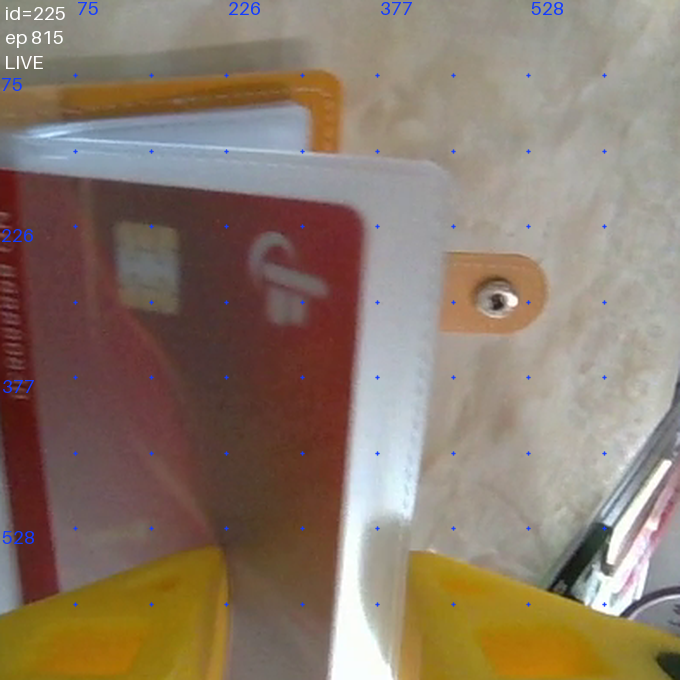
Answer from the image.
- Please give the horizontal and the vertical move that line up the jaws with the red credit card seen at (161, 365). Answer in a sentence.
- Jog 0.019 meters to the left and 0.031 meters up.
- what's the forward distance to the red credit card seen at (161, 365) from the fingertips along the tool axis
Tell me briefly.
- Close to 0.005 meters.
